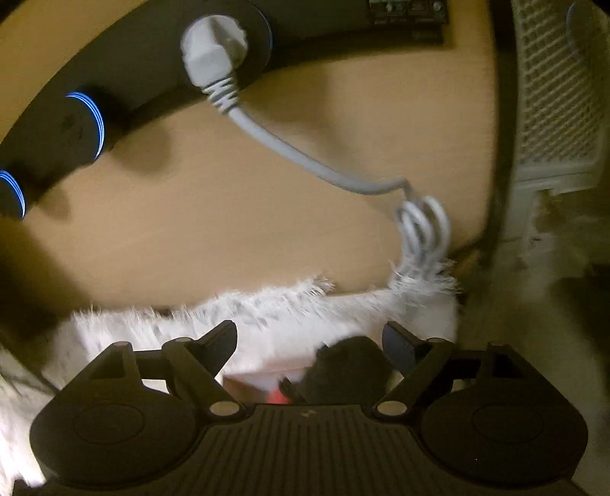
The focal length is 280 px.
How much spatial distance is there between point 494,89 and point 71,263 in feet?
1.584

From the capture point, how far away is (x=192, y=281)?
297 millimetres

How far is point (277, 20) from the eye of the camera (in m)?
0.123

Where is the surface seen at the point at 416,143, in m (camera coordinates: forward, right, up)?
(0.198, 0.082, 0.091)

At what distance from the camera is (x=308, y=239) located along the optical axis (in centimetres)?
26.4

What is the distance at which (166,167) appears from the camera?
20.4cm

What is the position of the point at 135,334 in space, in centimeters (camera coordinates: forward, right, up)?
(30.0, -22.2, -9.4)

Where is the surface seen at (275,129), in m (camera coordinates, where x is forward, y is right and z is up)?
(0.191, -0.026, 0.096)

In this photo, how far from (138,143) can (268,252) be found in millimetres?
158

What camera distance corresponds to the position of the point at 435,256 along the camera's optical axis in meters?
0.221

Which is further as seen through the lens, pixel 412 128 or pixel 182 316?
pixel 182 316

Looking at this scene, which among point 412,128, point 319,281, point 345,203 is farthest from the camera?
point 319,281

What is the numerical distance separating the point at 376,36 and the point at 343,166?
0.106 metres

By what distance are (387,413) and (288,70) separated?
195 mm

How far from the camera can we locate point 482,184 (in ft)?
0.710

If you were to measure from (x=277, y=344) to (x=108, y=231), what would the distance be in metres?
0.224

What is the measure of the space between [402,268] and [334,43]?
0.192 m

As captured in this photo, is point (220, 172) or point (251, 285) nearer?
point (220, 172)

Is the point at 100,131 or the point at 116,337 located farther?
the point at 116,337

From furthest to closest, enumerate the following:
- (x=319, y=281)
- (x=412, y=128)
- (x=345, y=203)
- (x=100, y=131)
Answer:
(x=319, y=281) > (x=345, y=203) > (x=412, y=128) > (x=100, y=131)

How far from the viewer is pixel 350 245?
269 millimetres

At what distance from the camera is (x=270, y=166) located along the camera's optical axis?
0.213 meters

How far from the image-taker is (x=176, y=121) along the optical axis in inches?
7.05
